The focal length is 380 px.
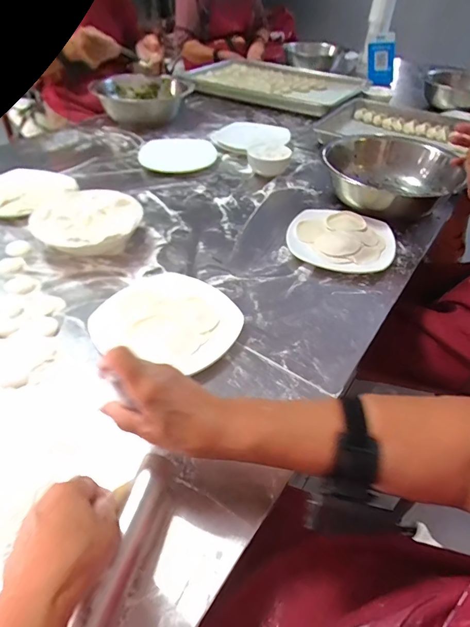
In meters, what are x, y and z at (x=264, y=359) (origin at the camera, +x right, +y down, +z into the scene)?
(0.038, 0.060, 0.498)

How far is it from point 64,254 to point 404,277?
1.823ft

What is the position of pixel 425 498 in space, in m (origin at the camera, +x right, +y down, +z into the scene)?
(0.156, 0.151, 0.314)

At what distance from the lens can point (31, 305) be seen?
540 millimetres

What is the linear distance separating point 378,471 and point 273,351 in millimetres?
220

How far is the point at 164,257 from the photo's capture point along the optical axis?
647 millimetres

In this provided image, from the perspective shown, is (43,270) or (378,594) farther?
(43,270)

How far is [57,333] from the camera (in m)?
0.503

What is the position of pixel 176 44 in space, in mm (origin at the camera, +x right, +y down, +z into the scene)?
(-261, -1198, 1716)

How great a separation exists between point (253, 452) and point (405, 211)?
58.3 centimetres

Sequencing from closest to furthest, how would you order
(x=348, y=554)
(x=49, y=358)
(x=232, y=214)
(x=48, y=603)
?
(x=48, y=603) → (x=348, y=554) → (x=49, y=358) → (x=232, y=214)

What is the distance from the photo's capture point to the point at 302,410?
1.112 feet

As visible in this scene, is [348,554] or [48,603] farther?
[348,554]

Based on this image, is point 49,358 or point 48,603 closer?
point 48,603

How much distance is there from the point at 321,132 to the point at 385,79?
801mm

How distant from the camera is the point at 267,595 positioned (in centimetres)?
37.8

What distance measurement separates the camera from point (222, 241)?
69.0 centimetres

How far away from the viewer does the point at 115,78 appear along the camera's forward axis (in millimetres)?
1139

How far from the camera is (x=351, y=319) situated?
0.560 meters

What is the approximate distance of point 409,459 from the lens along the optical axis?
0.310 meters

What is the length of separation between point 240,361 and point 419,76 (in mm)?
1601

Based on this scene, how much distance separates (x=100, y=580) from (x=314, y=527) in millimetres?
170

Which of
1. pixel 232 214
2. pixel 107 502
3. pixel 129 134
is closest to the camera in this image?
pixel 107 502
